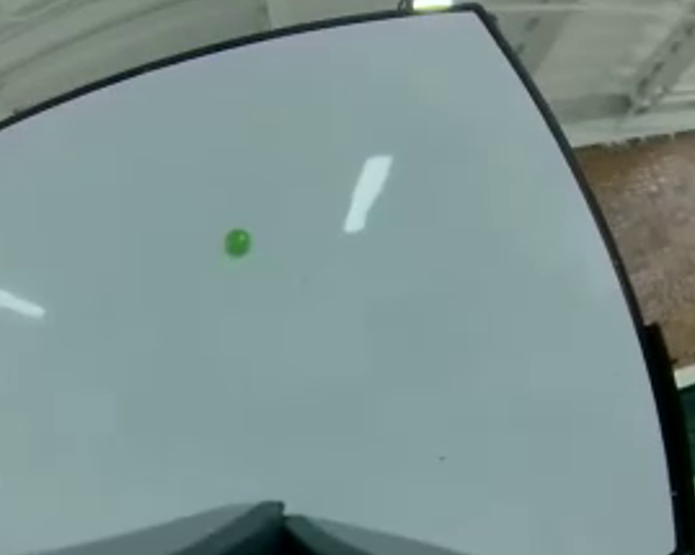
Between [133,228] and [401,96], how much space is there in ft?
1.353

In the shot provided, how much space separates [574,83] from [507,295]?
3.330m

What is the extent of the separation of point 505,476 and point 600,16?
10.127ft

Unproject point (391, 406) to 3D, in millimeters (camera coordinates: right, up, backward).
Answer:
(51, -142, -419)

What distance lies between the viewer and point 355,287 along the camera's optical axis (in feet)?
1.489

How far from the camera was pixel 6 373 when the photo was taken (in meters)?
0.377

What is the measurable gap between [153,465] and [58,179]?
422 millimetres

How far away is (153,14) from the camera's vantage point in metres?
1.495

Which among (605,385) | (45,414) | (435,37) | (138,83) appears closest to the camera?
(45,414)

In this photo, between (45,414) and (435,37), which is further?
(435,37)

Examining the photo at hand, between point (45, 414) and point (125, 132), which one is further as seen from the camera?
point (125, 132)

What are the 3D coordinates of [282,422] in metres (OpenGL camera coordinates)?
(-0.068, -0.158, -0.403)

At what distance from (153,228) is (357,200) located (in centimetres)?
26.0

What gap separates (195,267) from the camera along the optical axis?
0.443 m

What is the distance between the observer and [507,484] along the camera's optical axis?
16.04 inches

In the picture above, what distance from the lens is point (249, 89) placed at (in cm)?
52.7

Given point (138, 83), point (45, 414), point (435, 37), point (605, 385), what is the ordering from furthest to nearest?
point (435, 37) > point (138, 83) > point (605, 385) > point (45, 414)

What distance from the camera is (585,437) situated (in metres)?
0.431

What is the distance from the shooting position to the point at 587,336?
0.467m

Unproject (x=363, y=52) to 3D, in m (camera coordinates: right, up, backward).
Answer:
(0.031, 0.344, -0.564)

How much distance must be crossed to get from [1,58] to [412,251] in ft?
6.969

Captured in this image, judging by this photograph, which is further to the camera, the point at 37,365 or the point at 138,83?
the point at 138,83

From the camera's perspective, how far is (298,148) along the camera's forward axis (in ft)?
1.648
